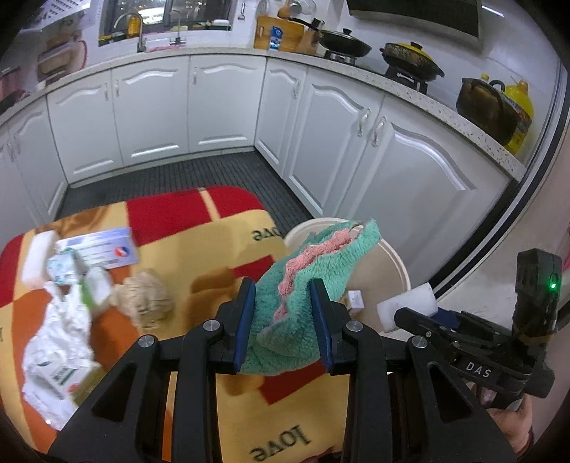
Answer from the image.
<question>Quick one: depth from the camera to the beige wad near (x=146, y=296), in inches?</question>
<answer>Maybe 6.9 inches.</answer>
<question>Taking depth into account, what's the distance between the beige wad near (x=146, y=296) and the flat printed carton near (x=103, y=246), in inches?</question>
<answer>Approximately 3.6 inches.</answer>
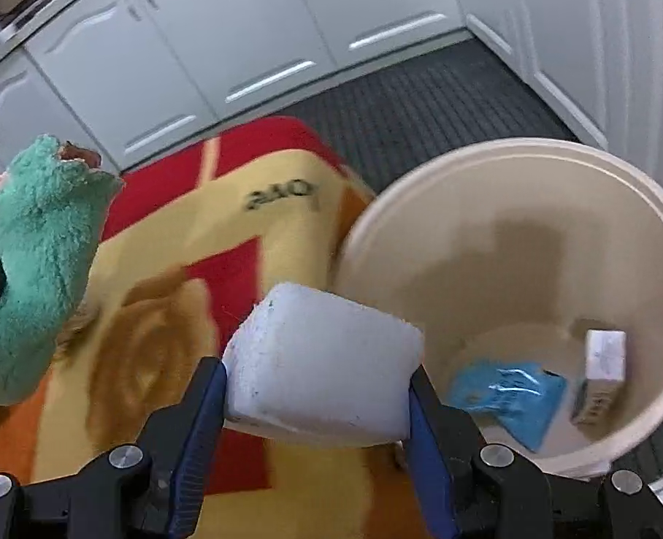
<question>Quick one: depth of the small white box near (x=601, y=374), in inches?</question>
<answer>Maybe 13.1 inches.</answer>
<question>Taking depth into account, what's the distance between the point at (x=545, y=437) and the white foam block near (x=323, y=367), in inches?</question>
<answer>Approximately 16.6 inches.</answer>
